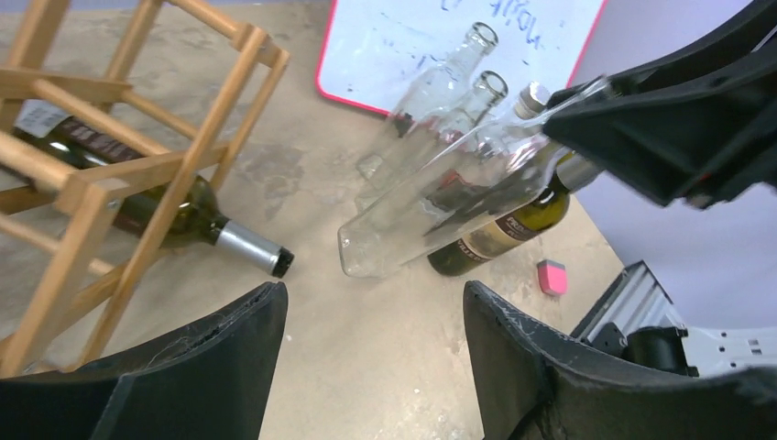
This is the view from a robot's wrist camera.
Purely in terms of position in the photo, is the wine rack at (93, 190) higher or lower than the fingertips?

higher

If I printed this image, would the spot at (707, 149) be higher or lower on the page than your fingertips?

higher

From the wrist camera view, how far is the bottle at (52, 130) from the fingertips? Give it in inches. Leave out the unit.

12.2

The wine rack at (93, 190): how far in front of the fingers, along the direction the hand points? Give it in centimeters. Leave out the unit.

5.3

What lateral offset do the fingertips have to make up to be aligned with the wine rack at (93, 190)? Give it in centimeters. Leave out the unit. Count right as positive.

-13.3

